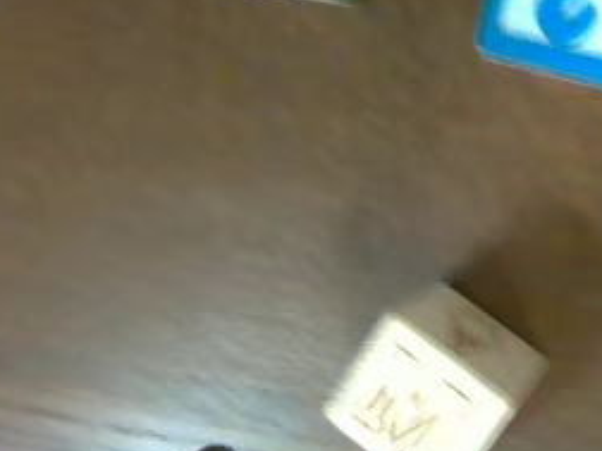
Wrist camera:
Given the spot at pixel (151, 320) and the spot at pixel (500, 10), the farther one from the lens is the spot at pixel (151, 320).
Given the spot at pixel (3, 237) and the spot at pixel (223, 313), the farther one from the lens is the spot at pixel (3, 237).
Seen from the camera, the spot at pixel (521, 368) lies at a depth of 6.3 inches.
